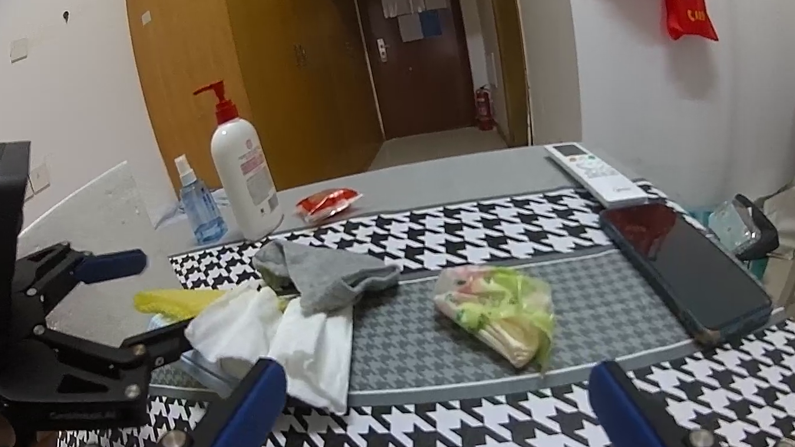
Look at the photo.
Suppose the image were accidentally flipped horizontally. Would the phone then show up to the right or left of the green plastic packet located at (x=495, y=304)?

left

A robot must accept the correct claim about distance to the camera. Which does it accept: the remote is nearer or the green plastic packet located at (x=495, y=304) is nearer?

the green plastic packet is nearer

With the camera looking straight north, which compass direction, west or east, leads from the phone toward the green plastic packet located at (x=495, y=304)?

west

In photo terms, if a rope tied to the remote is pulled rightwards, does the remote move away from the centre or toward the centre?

away from the centre

